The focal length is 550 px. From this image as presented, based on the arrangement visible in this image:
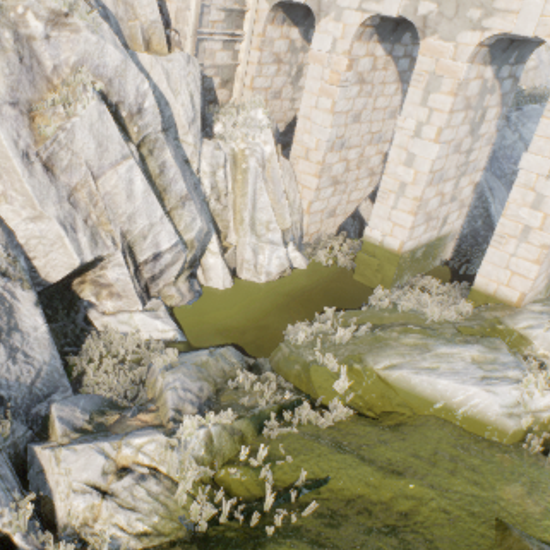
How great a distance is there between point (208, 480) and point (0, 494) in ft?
9.63

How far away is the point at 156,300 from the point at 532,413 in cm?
769

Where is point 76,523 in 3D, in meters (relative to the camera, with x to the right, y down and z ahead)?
(-2.75, 3.39, 7.29)

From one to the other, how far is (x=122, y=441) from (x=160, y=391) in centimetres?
183

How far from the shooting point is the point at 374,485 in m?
8.54

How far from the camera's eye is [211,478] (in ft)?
27.2

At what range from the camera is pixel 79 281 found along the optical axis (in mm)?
11539

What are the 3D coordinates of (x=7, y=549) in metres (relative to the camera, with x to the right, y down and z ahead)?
(-3.65, 3.71, 7.09)

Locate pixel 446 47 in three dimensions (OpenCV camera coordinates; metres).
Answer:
(3.76, -5.22, 13.07)

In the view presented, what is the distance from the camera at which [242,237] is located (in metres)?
15.1

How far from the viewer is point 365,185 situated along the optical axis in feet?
61.2

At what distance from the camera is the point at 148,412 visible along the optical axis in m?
9.47

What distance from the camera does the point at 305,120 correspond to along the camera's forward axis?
1589 centimetres

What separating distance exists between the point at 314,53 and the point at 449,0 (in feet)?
11.9

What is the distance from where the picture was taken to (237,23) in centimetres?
1584

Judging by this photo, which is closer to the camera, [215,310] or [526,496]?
[526,496]

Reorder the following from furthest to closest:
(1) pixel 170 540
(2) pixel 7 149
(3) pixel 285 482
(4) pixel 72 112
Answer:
(4) pixel 72 112 > (2) pixel 7 149 > (3) pixel 285 482 > (1) pixel 170 540

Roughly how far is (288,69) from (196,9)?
4.32 metres

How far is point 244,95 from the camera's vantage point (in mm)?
17018

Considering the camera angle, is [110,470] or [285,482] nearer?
[110,470]

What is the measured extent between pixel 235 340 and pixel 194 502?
17.9 feet

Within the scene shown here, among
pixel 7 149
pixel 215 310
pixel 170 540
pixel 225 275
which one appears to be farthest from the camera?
pixel 225 275

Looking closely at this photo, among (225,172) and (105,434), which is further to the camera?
(225,172)
